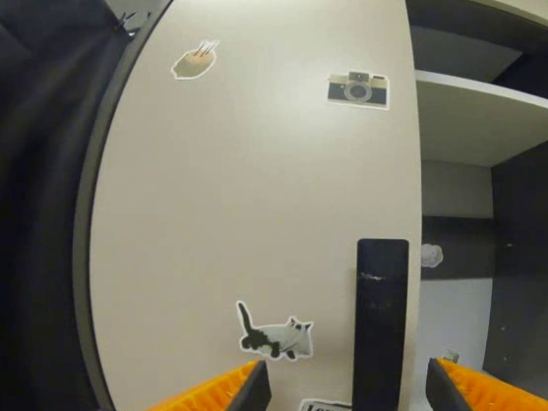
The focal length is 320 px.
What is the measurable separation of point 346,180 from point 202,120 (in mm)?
118

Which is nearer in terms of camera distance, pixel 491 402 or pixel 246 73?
pixel 491 402

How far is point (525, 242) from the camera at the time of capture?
1.157 ft

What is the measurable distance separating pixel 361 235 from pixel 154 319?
0.523ft

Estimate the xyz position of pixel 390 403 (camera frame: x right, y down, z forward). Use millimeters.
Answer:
(60, 131, 139)

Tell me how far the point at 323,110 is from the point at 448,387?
203 millimetres

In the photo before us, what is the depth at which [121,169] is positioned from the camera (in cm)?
22.7

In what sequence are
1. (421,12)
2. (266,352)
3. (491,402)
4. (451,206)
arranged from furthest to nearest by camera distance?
(451,206)
(421,12)
(266,352)
(491,402)

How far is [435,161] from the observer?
1.539ft

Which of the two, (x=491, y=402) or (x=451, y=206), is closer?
(x=491, y=402)

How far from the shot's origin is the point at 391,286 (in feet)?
0.492

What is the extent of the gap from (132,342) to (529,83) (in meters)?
0.582

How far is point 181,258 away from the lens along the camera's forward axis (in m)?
0.206

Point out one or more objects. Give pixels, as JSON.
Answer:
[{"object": "shelves", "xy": [485, 114]}]

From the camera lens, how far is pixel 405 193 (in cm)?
19.1

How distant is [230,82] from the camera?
228 mm

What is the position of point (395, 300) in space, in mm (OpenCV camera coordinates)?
(62, 57, 149)

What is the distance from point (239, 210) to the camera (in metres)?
0.206
